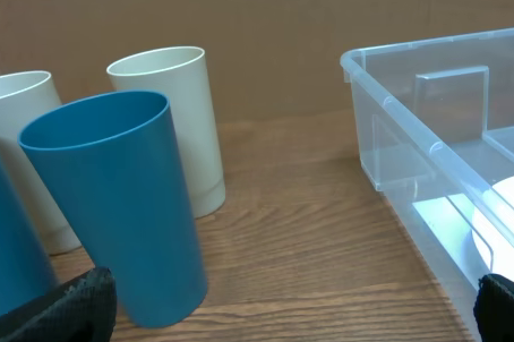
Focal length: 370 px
Q: If we only count the gripper's forward direction, how far is the blue cup at column 97, row 144 from the fingertips? (in inches)
A: Approximately 4.3 inches.
Q: How far is the blue cup at column 97, row 144 laterally from where the fingertips are? (in inches)
A: Left 4.3 inches.
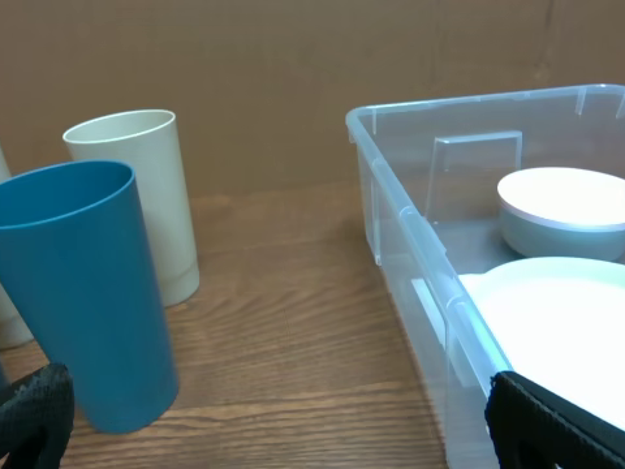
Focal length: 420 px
Q: If we only count the gripper's forward direction, how far is the container at column 440, row 145 from the fingertips? (in inches)
A: Approximately 14.2 inches.
Q: How far is the blue cup at column 52, row 222 laterally from where the fingertips are? (in inches)
A: Left 4.3 inches.
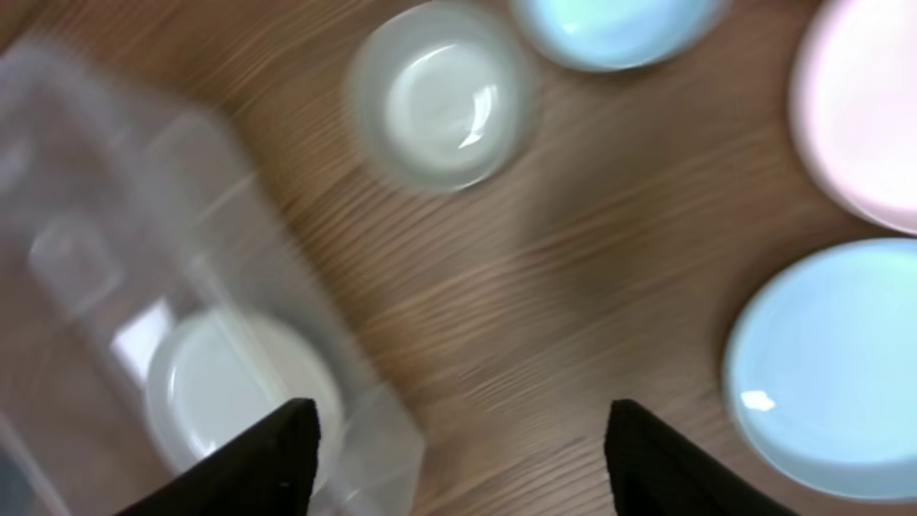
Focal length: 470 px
Q: If we only count the gripper's forward direction, how far is the light blue plate at column 596, row 35 from the fingertips? (in inches)
A: Approximately 11.3 inches.
Q: How far is the container at column 145, row 241 laterally from where the fingertips are? (in inches)
A: Left 11.1 inches.
